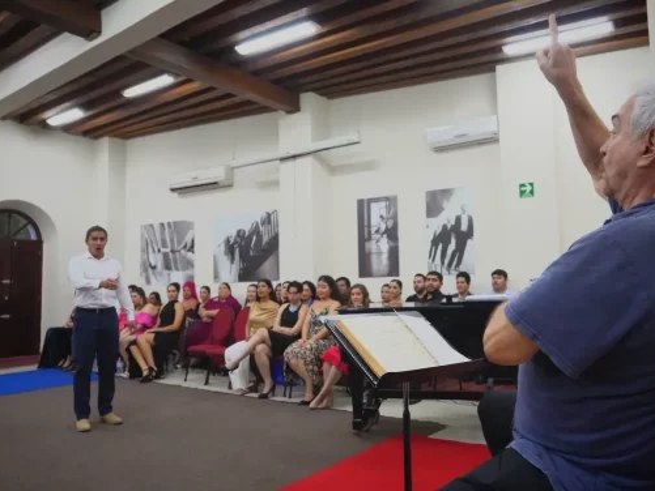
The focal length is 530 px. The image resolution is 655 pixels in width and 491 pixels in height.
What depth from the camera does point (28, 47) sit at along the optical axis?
5749mm

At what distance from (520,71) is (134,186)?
660 cm

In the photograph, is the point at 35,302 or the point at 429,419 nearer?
the point at 429,419

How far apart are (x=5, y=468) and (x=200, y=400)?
6.97 feet

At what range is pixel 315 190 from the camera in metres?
7.02

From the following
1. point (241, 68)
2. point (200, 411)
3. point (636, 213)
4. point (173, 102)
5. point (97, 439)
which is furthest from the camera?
point (173, 102)

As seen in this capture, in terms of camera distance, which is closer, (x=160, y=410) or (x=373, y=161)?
(x=160, y=410)

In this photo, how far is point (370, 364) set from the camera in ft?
4.93

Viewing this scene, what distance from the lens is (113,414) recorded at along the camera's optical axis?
14.6 feet

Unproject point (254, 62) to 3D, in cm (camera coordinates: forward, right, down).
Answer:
(606, -83, -210)

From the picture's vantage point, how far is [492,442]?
4.71 feet

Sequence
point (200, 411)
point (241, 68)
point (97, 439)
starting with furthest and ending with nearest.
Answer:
point (241, 68), point (200, 411), point (97, 439)

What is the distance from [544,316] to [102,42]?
5.11 metres

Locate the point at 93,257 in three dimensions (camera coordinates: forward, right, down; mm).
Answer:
(4283, -1867, 99)

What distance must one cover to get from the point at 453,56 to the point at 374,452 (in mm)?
4341

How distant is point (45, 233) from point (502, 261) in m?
7.26

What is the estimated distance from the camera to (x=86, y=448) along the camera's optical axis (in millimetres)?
3688

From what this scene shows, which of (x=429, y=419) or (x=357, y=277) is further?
(x=357, y=277)

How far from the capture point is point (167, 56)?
5.47m

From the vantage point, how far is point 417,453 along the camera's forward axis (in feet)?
10.9

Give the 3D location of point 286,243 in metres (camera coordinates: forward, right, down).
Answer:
(7.18, -0.55, -0.03)

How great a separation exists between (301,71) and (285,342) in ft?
10.5

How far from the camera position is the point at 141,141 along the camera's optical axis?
923 cm
